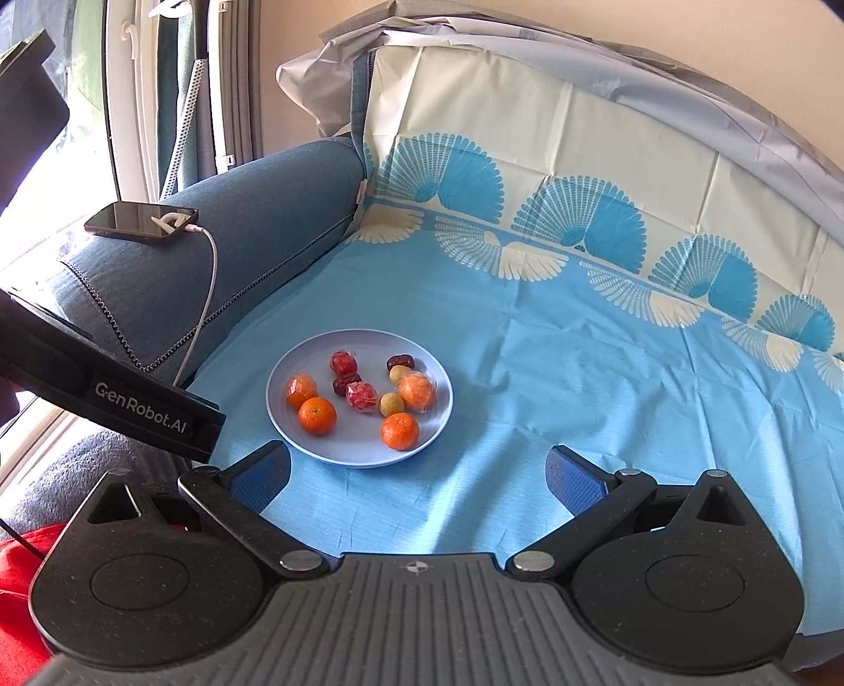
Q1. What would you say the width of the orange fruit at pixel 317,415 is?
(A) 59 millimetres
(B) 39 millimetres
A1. (B) 39 millimetres

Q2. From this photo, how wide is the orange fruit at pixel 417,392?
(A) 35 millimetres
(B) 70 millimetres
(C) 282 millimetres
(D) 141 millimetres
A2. (A) 35 millimetres

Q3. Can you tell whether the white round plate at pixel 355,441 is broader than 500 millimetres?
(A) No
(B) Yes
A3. (A) No

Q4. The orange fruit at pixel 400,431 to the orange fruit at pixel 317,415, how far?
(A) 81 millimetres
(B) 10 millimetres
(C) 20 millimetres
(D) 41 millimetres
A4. (A) 81 millimetres

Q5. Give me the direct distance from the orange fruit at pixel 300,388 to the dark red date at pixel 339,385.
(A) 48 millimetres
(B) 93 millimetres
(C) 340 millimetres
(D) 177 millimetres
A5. (A) 48 millimetres

